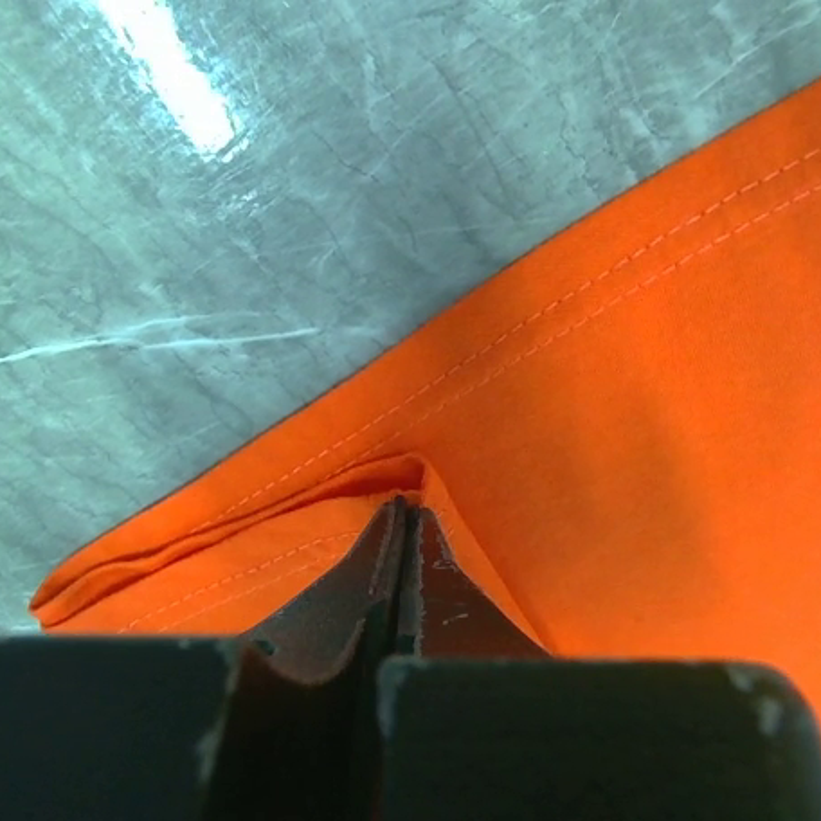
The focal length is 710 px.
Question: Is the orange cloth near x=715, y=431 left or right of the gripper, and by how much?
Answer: Right: 6.8 centimetres

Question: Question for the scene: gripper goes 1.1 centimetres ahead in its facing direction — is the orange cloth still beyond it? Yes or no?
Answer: Yes

